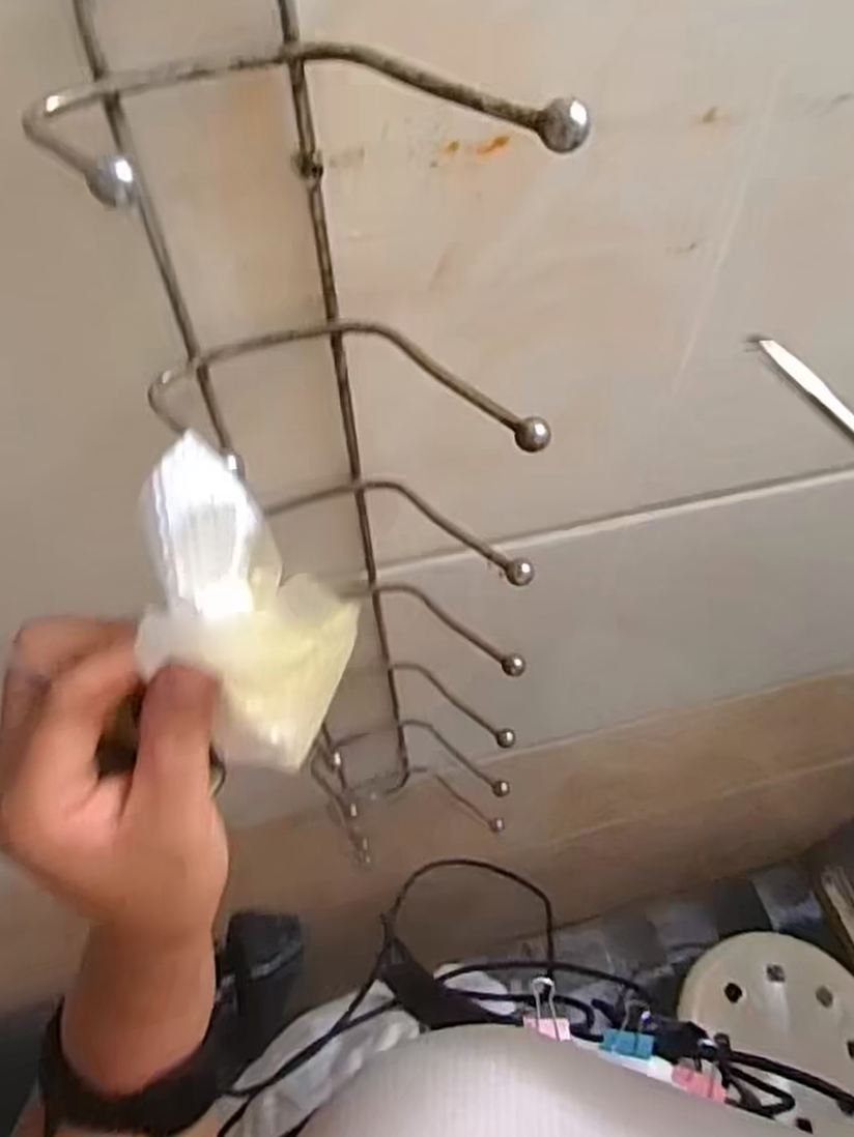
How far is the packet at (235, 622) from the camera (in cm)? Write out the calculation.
Edges: (141, 498), (330, 708)
Actual size ≈ 7.9 cm
Size in the image = √((330 - 141)² + (708 - 498)²) = 283 px
Focal length ≈ 820 px
Distance from the camera = focal length × actual size / size in the image = 820 × 7.9 / 283 = 22.9 cm
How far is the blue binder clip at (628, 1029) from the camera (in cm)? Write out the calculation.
Edges: (633, 999), (633, 1059)
Actual size ≈ 3.0 cm
Size in the image = 1059 - 999 = 60 px
Distance from the camera = focal length × actual size / size in the image = 820 × 3.0 / 60 = 41.0 cm
